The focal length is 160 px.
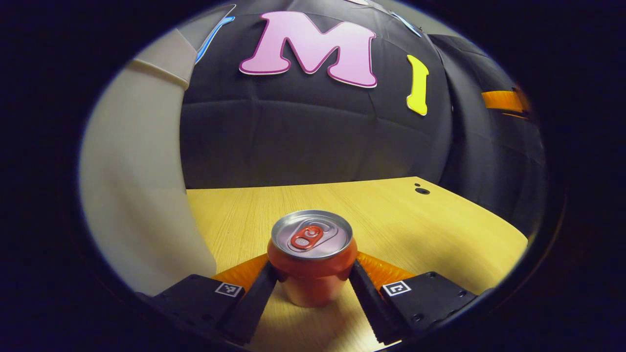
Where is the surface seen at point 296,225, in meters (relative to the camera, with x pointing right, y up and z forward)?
(-0.012, -0.038, 0.110)

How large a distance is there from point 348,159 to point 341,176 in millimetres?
67

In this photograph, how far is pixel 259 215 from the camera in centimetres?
30.5

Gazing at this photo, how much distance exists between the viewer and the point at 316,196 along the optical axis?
405mm

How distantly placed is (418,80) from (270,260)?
701mm

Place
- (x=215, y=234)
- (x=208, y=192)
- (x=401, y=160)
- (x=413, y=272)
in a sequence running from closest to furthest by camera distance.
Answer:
(x=413, y=272) → (x=215, y=234) → (x=208, y=192) → (x=401, y=160)

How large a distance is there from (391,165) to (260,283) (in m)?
0.565

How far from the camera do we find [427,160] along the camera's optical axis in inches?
22.79

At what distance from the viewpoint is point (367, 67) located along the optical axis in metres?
0.305

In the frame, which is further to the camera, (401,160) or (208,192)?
(401,160)

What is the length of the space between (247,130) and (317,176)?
0.244 m

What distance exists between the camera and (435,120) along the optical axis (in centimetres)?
47.5

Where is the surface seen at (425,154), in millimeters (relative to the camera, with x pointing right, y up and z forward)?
(498, 132, 553)

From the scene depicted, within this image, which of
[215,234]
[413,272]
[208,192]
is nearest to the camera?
[413,272]

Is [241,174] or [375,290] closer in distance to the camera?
[375,290]

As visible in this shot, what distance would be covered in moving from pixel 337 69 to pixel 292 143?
25.6 cm

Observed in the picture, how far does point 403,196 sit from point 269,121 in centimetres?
45.0

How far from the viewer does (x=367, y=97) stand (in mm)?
359

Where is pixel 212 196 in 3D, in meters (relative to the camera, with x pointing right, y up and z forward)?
(-0.270, -0.048, 0.354)

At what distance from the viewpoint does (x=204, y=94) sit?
0.794ft

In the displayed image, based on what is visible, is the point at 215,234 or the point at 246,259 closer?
the point at 246,259

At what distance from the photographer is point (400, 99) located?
1.271ft

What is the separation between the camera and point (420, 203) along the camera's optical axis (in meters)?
0.388
